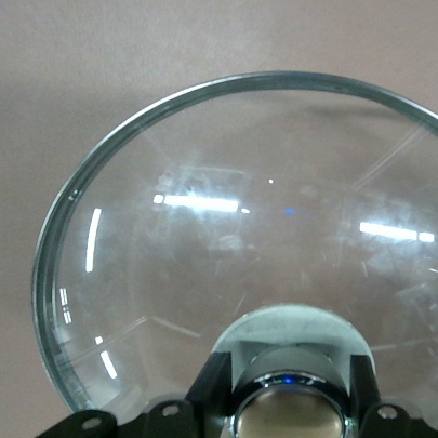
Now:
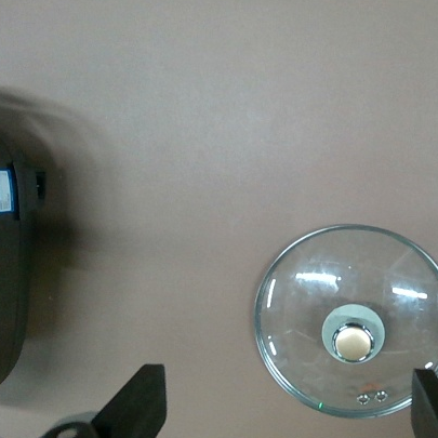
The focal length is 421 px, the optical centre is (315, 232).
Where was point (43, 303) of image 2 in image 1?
out of view
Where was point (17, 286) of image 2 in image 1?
out of view
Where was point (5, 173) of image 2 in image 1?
out of view
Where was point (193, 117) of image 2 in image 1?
out of view
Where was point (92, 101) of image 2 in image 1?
out of view
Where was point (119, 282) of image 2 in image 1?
out of view
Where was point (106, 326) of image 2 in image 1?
out of view
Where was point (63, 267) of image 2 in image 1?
out of view
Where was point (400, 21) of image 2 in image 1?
out of view
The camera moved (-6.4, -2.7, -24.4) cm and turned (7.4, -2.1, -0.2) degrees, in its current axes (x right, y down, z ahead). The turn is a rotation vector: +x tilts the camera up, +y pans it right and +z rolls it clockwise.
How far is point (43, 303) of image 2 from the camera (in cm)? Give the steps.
Same point in image 1: out of view, so can't triangulate
Depth ~ 54.5 cm
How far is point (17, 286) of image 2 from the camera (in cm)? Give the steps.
Same point in image 1: out of view, so can't triangulate
Depth ~ 47.3 cm
